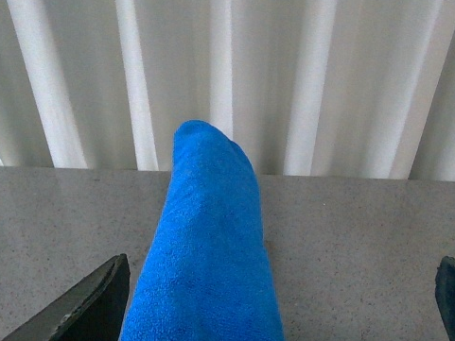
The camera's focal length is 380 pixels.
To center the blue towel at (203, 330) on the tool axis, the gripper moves 3.4 cm left and 12.4 cm down.
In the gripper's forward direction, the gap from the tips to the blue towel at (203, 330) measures 8.4 cm.
